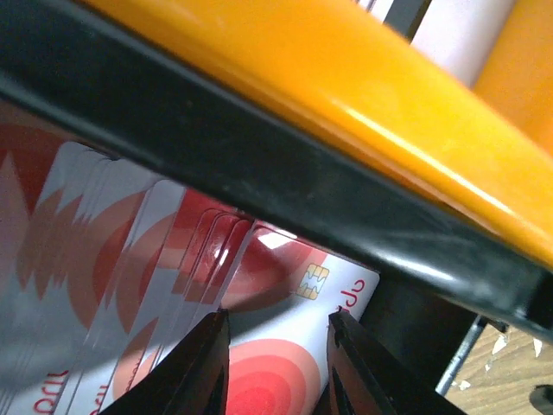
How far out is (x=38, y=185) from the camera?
7.8 cm

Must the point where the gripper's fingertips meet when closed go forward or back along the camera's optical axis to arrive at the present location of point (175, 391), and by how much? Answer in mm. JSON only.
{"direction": "back", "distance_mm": 39}

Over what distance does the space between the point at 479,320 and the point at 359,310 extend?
3.7cm

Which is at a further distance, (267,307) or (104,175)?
(267,307)

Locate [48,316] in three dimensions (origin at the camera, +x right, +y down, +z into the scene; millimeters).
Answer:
(-58, 27, 86)

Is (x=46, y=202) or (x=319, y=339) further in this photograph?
(x=319, y=339)

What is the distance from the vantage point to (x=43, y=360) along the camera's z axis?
8.8 centimetres

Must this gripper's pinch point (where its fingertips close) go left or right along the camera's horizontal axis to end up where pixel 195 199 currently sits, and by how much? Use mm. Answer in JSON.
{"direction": "left", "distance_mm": 21}

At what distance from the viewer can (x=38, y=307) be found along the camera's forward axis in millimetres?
84

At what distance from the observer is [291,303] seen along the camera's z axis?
0.106 m

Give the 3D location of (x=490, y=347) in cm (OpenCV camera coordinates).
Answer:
(10.1, 6.4, 15.7)

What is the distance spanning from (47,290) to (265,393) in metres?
0.073

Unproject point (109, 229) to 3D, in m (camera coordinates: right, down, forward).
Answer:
(-0.041, 0.005, 0.084)

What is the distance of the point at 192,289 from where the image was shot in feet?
0.311

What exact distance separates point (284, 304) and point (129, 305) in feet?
0.147

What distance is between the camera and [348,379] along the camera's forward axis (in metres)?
0.076

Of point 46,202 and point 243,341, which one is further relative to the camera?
point 243,341

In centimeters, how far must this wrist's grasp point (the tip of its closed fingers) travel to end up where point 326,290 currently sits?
2.3

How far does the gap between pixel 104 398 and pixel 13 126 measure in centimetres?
7.5

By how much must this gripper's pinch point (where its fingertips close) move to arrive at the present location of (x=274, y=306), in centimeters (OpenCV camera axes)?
(-0.1, -0.5, 0.9)

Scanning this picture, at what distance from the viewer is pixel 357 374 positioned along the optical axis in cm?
6.6

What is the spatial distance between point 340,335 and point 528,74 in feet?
0.316

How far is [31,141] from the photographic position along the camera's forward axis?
0.075m

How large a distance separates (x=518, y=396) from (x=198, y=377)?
18.2 centimetres

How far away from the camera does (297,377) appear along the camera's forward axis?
0.376ft
